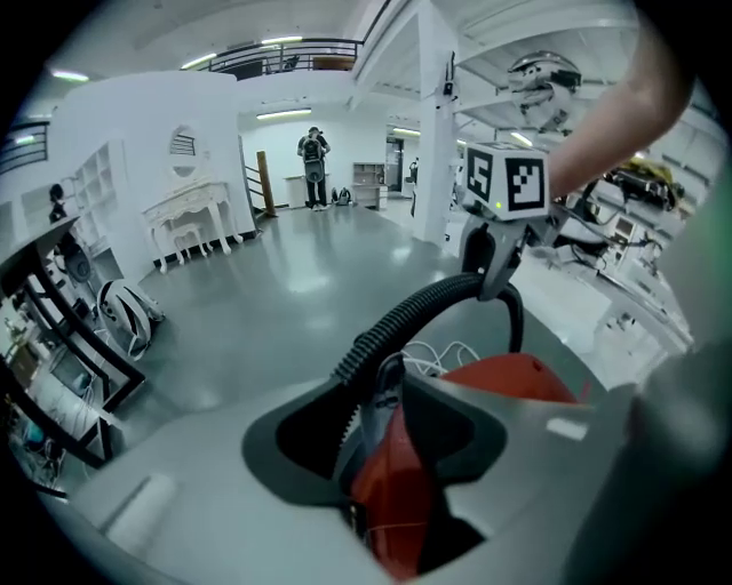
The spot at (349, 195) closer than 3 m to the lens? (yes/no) no
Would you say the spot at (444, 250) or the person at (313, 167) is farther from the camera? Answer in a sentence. Depth comparison of the spot at (444, 250) and the person at (313, 167): the farther is the person at (313, 167).
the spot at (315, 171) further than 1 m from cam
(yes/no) yes
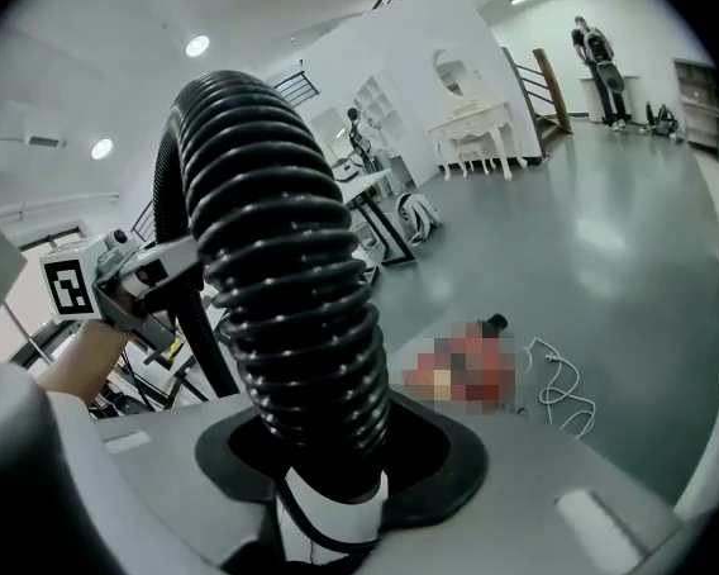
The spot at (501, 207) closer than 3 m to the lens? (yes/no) yes
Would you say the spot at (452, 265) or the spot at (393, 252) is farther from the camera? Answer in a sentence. Depth comparison of the spot at (452, 265) and the spot at (393, 252): the farther is the spot at (393, 252).
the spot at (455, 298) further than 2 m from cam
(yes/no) no
